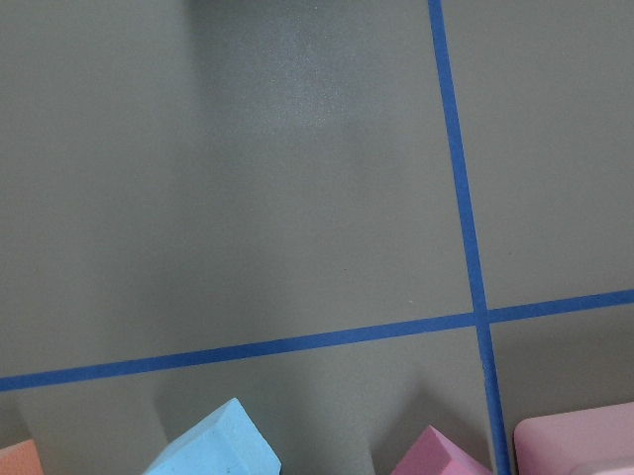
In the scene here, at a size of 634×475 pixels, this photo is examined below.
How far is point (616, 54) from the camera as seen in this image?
1.125 ft

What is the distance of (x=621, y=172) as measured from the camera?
0.339 meters

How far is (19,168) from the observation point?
344mm

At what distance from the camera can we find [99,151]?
0.344m

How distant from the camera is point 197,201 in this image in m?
0.342

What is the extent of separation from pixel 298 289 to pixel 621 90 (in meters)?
0.285

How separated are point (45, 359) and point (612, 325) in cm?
42.0

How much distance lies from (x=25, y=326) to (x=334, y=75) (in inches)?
11.71

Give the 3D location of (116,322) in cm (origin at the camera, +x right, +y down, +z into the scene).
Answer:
(-14.9, 6.4, 33.9)

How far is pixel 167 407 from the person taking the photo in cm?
33.6

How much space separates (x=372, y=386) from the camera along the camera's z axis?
0.335 metres

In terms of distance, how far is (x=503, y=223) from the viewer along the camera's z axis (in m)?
0.339

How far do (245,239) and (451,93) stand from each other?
18.9 centimetres

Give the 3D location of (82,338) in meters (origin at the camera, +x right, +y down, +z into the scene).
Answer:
(-0.174, 0.077, 0.338)

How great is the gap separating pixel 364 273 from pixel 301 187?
0.079 metres

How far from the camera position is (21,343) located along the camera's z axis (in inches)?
13.32

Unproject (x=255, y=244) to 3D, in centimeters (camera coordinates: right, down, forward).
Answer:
(-4.6, 0.7, 34.0)

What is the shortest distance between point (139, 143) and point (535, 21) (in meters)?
0.313
